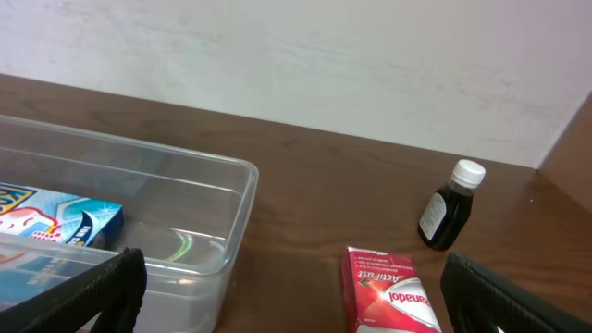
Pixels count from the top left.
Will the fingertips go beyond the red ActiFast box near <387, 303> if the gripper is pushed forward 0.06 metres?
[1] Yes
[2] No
2

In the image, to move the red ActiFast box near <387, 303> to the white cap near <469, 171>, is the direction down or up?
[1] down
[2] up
2

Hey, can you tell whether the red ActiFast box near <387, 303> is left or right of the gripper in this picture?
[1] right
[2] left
1

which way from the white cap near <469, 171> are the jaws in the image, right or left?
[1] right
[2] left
2

